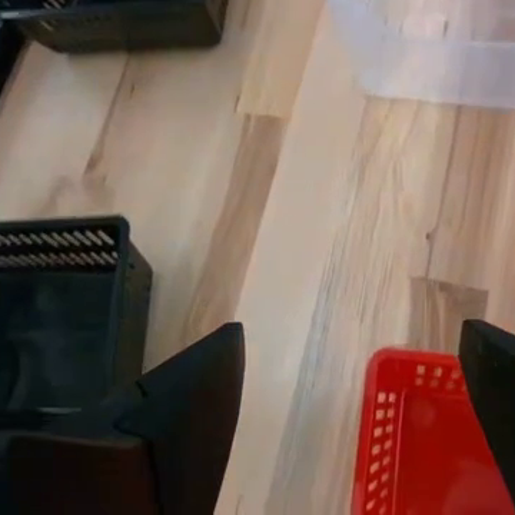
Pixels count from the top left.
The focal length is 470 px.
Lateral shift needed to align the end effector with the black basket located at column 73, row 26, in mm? left 162 mm
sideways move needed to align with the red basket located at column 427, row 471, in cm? right 4.6 cm
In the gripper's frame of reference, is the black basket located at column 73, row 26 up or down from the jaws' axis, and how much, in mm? up 97 mm
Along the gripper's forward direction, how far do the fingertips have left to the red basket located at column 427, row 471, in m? approximately 0.077 m
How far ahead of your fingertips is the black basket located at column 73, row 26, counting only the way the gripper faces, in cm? approximately 23.0 cm
